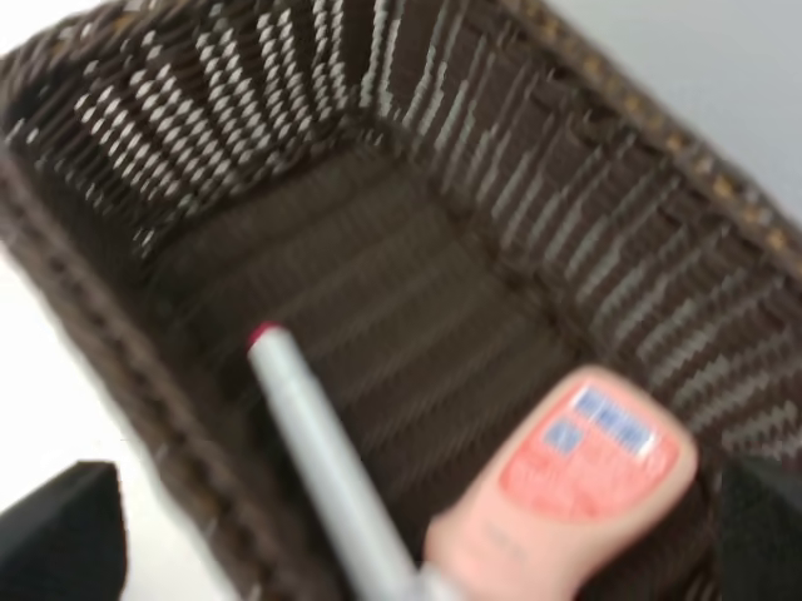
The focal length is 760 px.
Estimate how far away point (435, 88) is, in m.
0.30
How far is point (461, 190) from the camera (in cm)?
31.7
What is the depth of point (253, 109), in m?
0.29
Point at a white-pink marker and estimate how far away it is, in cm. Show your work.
Position in the image: (320, 451)
Edges: (301, 480), (356, 452)
Apparent size = sqrt((356 - 301)^2 + (480 - 452)^2) = 62 px
Physical size ≈ 2.0 cm
Depth = focal length * physical size / apparent size = 760 * 2.0 / 62 = 24.5 cm
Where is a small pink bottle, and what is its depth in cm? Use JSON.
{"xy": [577, 488], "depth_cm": 25.1}
